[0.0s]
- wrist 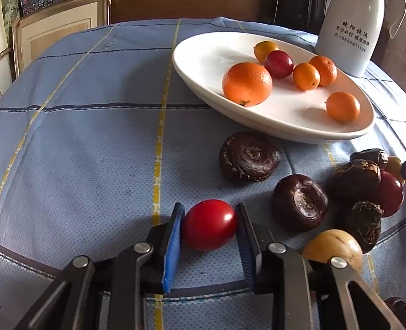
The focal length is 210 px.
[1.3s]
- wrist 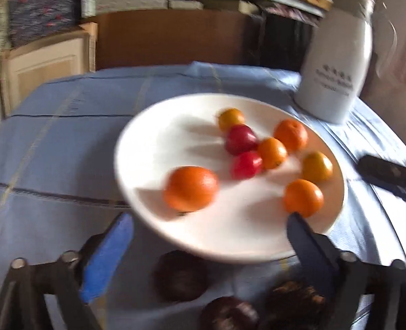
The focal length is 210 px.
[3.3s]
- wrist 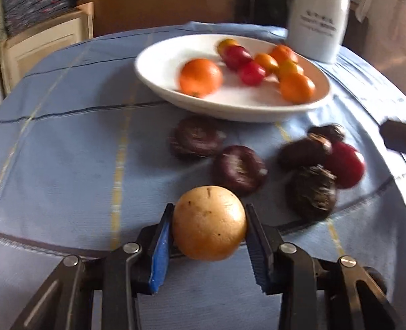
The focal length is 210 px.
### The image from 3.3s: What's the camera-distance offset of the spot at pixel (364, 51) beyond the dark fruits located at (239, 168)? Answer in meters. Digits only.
0.867

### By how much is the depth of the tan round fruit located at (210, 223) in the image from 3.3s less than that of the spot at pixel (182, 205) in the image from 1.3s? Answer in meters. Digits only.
0.065

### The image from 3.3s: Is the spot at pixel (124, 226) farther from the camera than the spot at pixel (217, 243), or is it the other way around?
spot at pixel (124, 226)

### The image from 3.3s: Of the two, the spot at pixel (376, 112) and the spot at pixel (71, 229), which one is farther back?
spot at pixel (376, 112)

